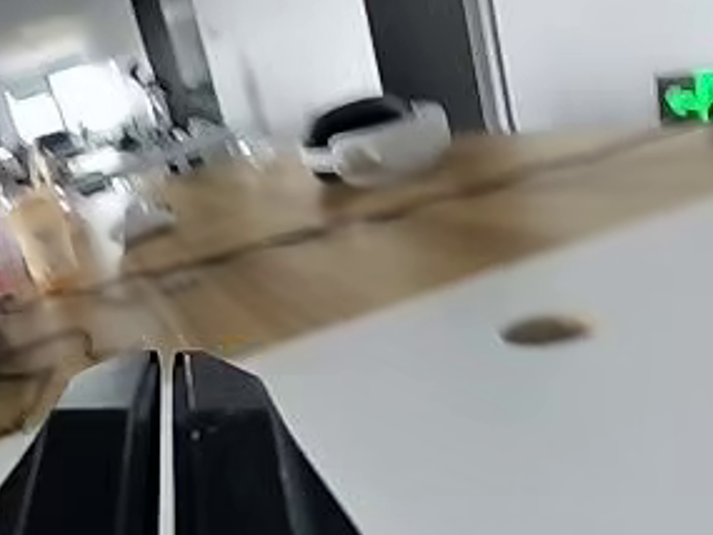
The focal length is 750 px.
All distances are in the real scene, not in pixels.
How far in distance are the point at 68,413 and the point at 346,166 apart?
0.999m

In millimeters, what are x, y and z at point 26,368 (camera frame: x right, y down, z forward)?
(-291, 89, 628)

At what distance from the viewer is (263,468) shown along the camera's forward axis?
0.068 metres

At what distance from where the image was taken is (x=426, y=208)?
0.842 metres

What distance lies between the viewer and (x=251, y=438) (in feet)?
0.234

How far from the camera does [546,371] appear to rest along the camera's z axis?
413 millimetres

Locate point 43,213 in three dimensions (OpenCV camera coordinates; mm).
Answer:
(-400, -73, 930)

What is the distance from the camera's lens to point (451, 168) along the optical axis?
3.305ft

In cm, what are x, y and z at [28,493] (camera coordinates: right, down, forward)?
(-2.8, 2.0, 6.0)

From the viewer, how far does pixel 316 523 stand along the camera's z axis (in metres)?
0.063

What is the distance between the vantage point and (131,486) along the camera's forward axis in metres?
0.064

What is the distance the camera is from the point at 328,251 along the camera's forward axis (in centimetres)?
76.6

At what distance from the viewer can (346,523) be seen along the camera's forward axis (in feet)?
0.212
